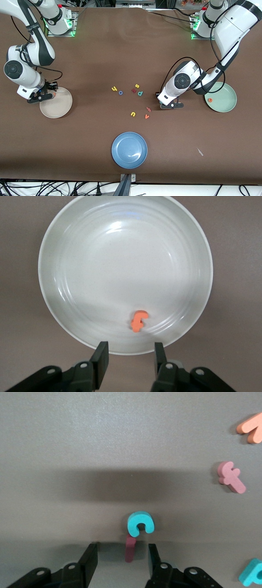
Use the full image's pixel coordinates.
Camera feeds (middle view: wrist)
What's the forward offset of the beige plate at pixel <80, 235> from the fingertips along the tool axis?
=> 0.048 m.
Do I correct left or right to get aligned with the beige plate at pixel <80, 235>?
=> Left.
